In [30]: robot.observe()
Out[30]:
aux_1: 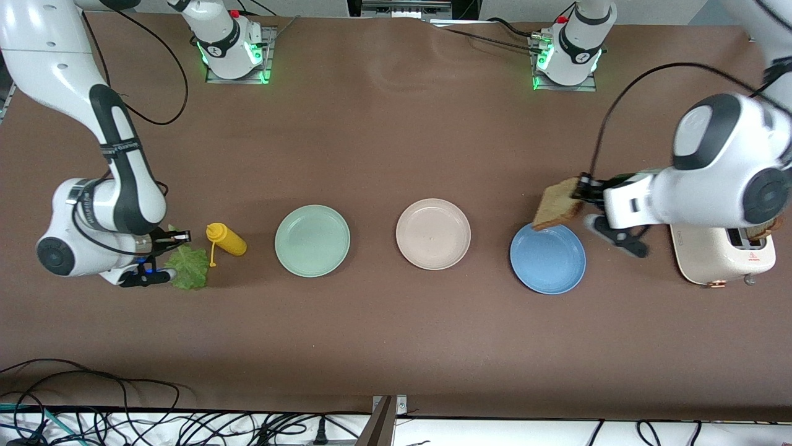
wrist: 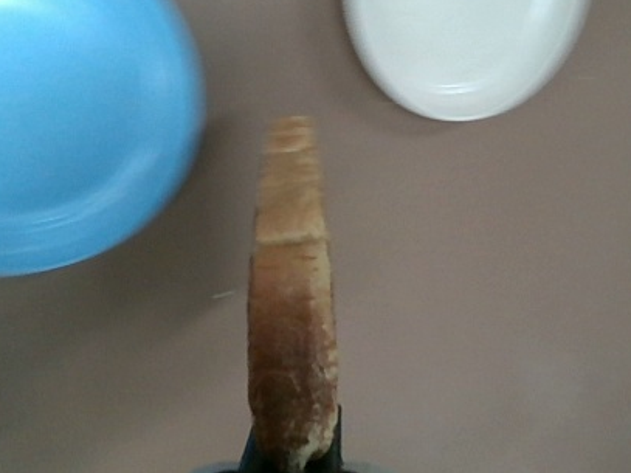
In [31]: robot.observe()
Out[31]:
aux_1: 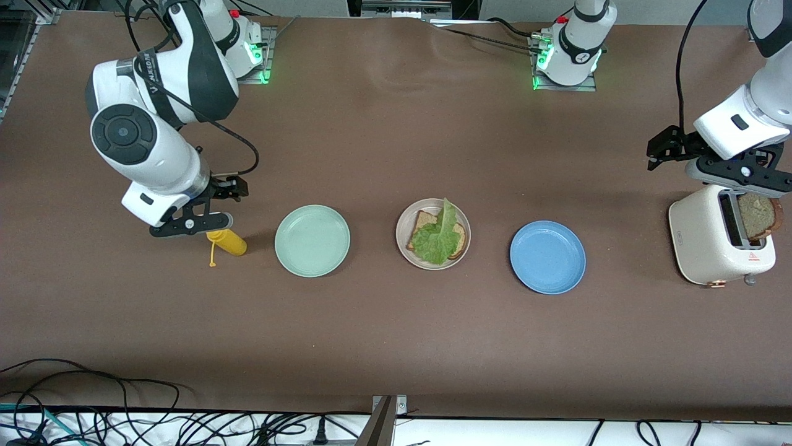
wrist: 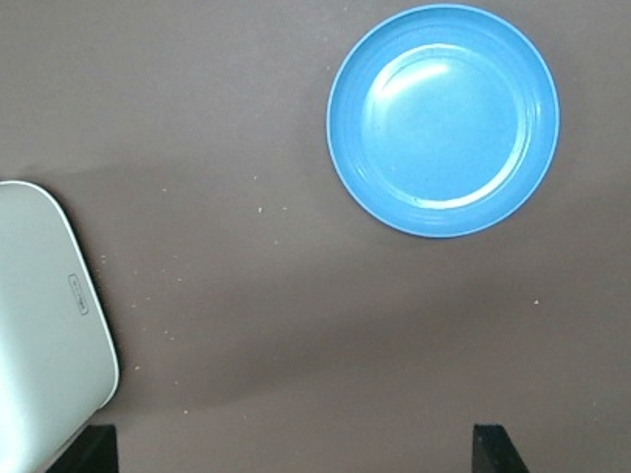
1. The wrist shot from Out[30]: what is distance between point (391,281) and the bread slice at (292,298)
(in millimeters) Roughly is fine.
390 mm
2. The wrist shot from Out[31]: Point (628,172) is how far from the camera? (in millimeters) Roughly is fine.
528 mm
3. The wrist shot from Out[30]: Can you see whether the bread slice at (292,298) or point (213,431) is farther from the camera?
point (213,431)
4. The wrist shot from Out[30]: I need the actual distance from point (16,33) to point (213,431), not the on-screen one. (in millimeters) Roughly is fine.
321 mm
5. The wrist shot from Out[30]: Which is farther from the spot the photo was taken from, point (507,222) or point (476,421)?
point (476,421)
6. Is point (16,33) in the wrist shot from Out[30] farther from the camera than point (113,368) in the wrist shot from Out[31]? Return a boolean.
false
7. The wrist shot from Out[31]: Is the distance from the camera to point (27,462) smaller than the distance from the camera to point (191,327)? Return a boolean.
true
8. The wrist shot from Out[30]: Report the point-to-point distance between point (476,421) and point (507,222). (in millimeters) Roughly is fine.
216 mm
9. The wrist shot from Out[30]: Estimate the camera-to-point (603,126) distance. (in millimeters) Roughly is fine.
537 mm
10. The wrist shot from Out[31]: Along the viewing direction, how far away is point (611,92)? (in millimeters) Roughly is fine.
517 mm
